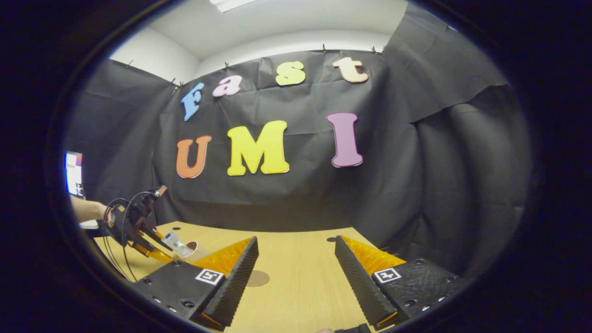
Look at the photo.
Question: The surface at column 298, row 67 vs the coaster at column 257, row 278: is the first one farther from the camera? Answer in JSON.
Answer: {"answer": true}

